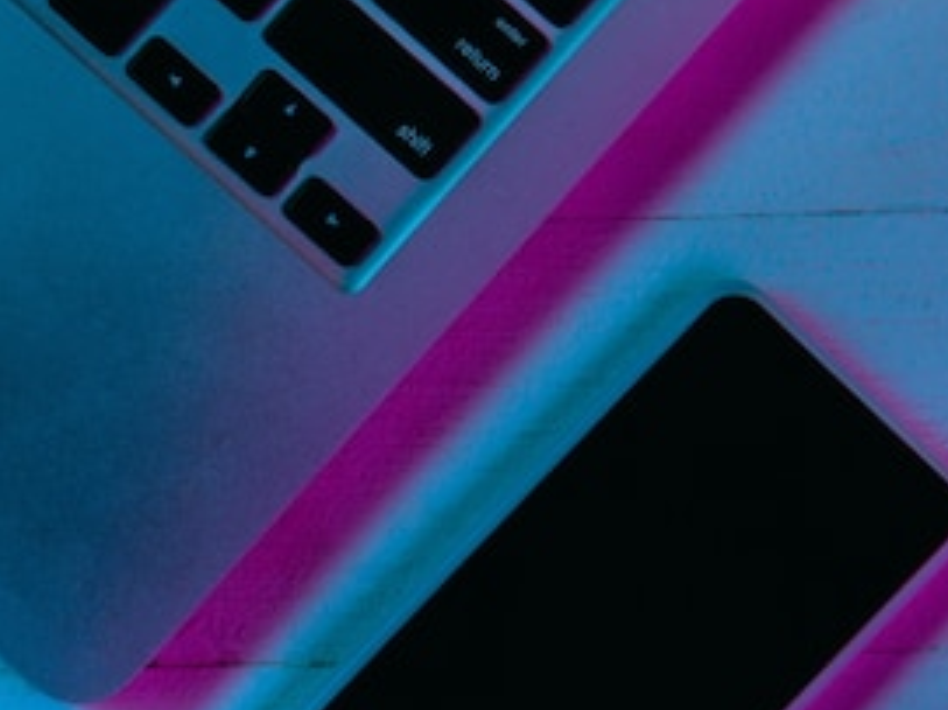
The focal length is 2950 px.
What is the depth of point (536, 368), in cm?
57.9
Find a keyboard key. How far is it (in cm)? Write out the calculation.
Position in the image: (372, 78)
Opposite edges: (288, 1), (453, 152)
Apparent span = √((453 − 288)² + (152 − 1)²) = 224 px
Real span ≈ 4.0 cm
Depth = focal length × real span ÷ apparent span = 2950 × 4.0 ÷ 224 = 52.7 cm
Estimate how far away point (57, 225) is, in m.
0.542
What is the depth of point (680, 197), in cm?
58.0
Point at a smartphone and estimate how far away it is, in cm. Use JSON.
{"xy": [606, 659], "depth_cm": 57.1}
